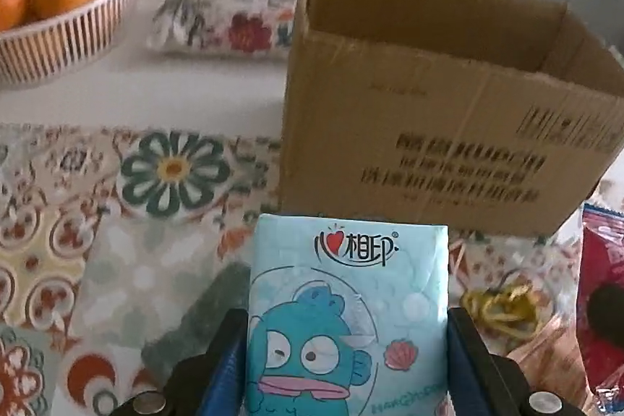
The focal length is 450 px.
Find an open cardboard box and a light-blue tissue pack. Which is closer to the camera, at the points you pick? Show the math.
Open cardboard box: at (445, 104), depth ≈ 24.0 cm
Light-blue tissue pack: at (346, 344), depth ≈ 10.1 cm
Depths: 10.1 < 24.0
Closer to the camera: light-blue tissue pack
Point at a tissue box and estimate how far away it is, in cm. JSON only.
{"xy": [227, 17], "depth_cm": 40.7}
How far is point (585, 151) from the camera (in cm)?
26.6
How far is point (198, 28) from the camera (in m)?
0.406
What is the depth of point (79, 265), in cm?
27.0
